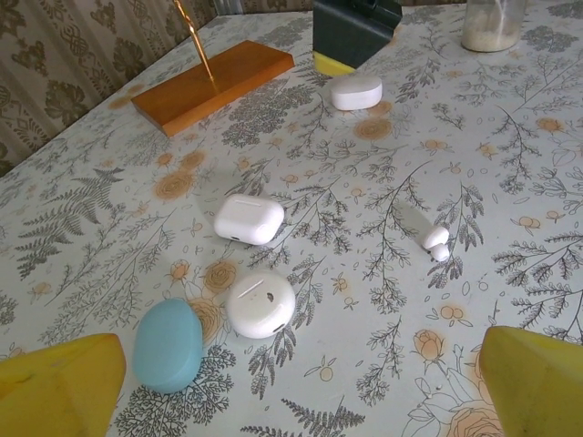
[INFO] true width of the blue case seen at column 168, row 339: 1.7 in
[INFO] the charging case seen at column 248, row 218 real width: 2.1 in
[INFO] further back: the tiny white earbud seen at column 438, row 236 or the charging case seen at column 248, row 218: the charging case
